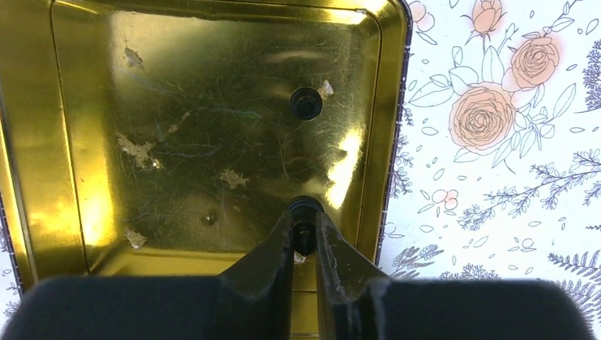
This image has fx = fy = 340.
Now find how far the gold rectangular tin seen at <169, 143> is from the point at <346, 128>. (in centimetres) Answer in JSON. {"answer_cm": 10.0}
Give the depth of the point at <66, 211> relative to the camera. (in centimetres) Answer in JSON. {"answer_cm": 18.9}
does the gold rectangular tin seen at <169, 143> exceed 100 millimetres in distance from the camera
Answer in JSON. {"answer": true}
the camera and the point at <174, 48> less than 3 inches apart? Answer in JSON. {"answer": false}
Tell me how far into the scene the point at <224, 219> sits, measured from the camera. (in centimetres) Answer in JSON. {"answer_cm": 20.7}
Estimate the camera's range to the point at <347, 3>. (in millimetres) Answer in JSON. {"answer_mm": 170}
